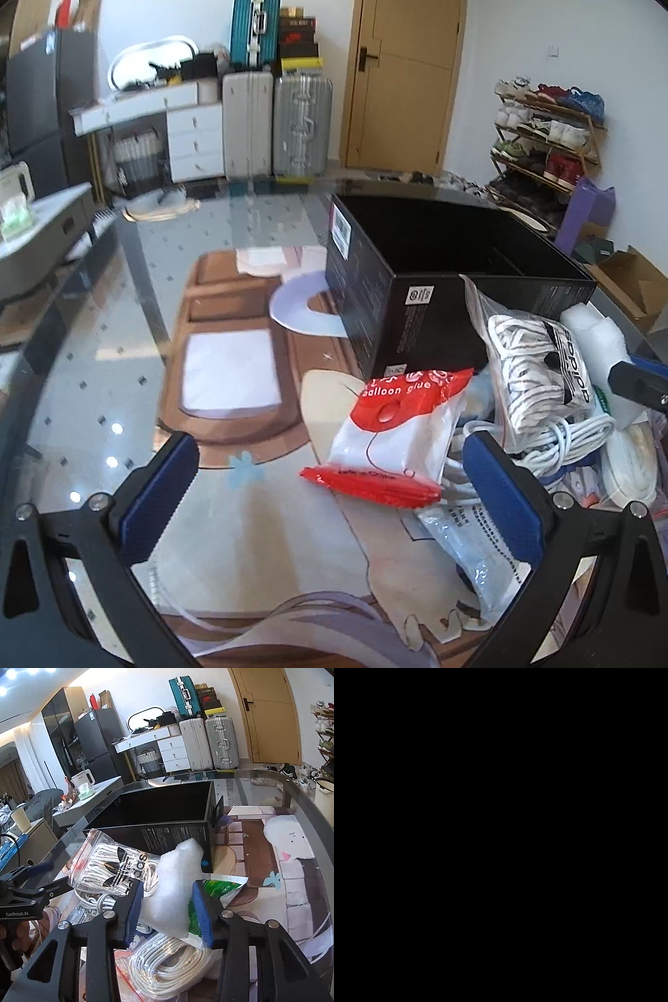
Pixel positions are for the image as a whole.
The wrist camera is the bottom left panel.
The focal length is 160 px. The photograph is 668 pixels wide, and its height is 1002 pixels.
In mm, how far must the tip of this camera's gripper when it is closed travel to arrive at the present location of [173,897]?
14

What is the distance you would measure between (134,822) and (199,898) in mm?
258

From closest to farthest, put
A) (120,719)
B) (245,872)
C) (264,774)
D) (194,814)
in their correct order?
(245,872)
(194,814)
(264,774)
(120,719)

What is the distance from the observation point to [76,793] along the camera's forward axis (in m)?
1.20

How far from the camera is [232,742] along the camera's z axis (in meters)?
1.52

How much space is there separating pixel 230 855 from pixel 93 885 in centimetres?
17.4

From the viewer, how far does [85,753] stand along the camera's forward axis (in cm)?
211.1

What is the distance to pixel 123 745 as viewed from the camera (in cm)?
193.3

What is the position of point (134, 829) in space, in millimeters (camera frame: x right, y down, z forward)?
(-37, -6, 177)

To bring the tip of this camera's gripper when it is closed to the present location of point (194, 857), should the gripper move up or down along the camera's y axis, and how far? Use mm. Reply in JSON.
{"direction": "up", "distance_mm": 26}

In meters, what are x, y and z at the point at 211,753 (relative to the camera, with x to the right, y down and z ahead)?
(0.548, -1.024, 1.727)

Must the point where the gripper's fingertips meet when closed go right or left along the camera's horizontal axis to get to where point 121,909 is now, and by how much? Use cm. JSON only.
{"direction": "left", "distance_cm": 2.8}

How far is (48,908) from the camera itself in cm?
19.4

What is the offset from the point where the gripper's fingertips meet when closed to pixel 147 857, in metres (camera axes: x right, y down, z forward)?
(-0.021, -0.023, 0.029)

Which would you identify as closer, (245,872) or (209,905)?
(209,905)

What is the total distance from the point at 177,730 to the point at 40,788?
120.61 inches

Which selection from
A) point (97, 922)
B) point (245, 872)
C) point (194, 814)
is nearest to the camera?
point (97, 922)

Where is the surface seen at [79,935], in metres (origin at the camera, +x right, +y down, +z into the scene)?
(-0.045, 0.050, 0.059)

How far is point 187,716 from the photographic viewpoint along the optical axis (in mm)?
1516

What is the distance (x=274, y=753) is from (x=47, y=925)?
2.78 meters

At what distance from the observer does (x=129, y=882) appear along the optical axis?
146 millimetres

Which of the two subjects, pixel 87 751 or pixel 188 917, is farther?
pixel 87 751

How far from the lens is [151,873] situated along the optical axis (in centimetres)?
14.3

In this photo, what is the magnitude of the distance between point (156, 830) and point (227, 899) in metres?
0.10

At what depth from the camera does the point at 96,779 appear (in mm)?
2379

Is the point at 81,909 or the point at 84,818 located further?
the point at 84,818

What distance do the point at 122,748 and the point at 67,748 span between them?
4.181 ft
